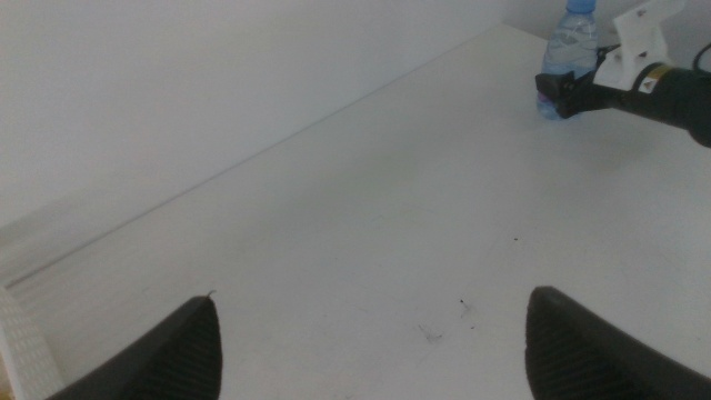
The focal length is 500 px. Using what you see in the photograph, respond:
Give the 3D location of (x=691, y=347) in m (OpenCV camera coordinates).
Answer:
(0.293, 0.129, 0.447)

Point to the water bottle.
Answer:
(569, 40)

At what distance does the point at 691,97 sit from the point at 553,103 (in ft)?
0.622

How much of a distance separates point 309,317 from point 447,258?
16.0 cm

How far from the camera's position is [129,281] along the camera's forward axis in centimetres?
57.6

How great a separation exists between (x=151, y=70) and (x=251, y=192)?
187 mm

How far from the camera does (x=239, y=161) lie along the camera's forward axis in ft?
2.286

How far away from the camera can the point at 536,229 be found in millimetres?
557

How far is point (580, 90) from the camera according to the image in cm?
63.0

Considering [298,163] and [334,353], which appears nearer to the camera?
[334,353]

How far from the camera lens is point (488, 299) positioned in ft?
1.653

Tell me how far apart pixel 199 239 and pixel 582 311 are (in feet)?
1.841

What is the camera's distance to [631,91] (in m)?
0.557

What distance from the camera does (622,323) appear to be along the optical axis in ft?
1.544

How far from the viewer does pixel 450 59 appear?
2.668 ft

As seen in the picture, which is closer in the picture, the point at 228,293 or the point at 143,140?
the point at 228,293

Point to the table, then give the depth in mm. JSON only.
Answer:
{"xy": [367, 211], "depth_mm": 605}

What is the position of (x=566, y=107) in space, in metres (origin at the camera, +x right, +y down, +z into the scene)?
(0.264, -0.123, 0.651)

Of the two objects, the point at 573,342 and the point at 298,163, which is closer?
the point at 573,342
